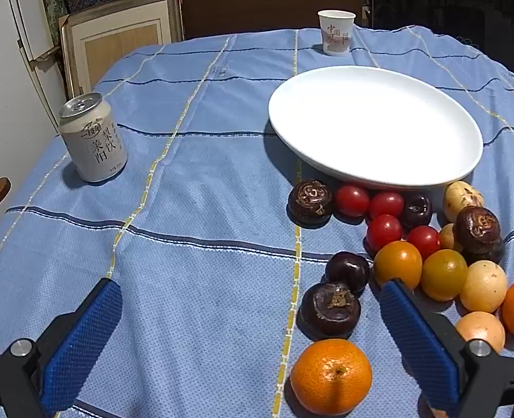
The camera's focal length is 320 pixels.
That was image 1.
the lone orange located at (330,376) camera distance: 5.8 in.
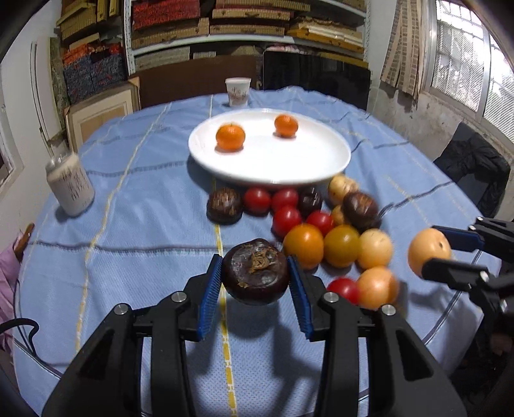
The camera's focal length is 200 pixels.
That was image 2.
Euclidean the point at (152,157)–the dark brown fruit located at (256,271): 12.1 in.
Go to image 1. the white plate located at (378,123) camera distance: 14.3 in.
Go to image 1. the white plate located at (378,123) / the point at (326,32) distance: 11.0 in.
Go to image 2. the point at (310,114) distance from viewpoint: 19.4 in.
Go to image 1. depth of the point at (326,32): 20.6 in.
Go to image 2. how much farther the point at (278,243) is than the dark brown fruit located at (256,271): 3.6 in.
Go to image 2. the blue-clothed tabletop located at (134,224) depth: 8.1 in.
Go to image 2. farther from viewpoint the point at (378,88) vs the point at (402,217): The point at (378,88).
